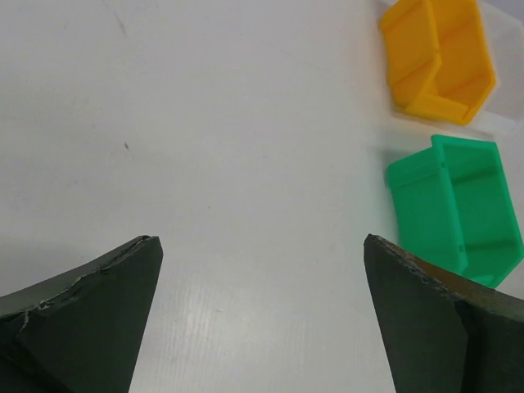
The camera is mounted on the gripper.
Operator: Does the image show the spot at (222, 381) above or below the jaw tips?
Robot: The spot at (222, 381) appears below the jaw tips in the image.
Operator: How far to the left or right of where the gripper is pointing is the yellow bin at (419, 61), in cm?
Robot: It comes to 20.2 centimetres to the right.
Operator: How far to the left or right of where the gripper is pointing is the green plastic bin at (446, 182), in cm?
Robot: It comes to 19.8 centimetres to the right.
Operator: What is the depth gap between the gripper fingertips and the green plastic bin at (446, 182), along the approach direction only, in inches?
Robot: Roughly 6.8 inches.
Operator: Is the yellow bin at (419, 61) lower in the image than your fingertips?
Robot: No.
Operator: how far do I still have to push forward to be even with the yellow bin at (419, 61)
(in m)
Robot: Something like 0.341 metres.
